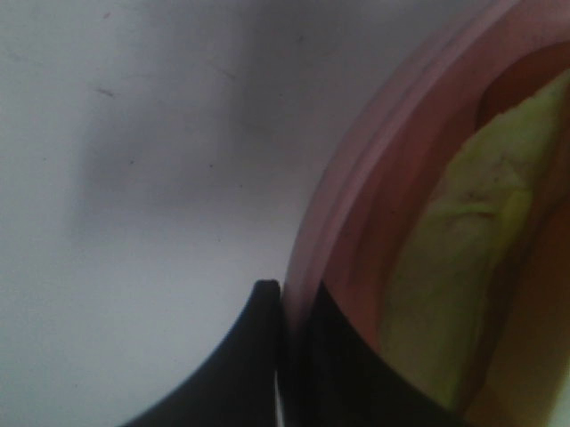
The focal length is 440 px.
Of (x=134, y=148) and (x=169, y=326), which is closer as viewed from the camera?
(x=134, y=148)

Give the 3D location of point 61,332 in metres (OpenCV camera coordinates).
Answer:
(-0.094, 0.057, 0.188)

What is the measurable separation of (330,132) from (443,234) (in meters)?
0.084

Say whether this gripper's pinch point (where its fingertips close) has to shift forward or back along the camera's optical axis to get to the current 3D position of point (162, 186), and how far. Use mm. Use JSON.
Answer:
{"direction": "forward", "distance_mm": 60}

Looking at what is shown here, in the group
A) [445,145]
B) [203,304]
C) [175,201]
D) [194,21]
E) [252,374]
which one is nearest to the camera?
[252,374]

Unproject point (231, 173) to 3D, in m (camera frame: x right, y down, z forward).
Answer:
(-0.023, -0.009, 0.188)

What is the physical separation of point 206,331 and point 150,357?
27 mm

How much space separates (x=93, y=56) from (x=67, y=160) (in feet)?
0.128

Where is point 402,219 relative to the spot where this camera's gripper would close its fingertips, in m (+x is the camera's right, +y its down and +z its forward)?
(0.033, -0.025, 0.006)

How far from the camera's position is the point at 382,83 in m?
0.197

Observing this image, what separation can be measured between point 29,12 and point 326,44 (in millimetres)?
106

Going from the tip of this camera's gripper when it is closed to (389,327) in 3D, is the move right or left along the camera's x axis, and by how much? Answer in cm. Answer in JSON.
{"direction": "right", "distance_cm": 3.0}

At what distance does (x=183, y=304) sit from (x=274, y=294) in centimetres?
11.0

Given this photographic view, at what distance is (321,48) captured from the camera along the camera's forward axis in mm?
182

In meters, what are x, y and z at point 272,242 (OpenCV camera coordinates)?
(-0.006, 0.022, 0.207)

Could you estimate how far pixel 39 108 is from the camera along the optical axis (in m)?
0.156

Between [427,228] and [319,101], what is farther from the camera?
[319,101]

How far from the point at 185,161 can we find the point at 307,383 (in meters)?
0.113

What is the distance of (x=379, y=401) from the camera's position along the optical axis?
6.5 centimetres

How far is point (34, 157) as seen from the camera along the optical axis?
0.161 meters

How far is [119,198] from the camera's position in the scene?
17.6 cm

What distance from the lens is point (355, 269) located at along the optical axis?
0.126m

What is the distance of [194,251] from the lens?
19.5cm

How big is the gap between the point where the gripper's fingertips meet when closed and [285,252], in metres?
0.091

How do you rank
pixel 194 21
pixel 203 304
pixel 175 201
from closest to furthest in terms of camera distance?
pixel 194 21 < pixel 175 201 < pixel 203 304

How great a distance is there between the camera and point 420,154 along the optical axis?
4.90 inches

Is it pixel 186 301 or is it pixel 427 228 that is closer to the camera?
pixel 427 228
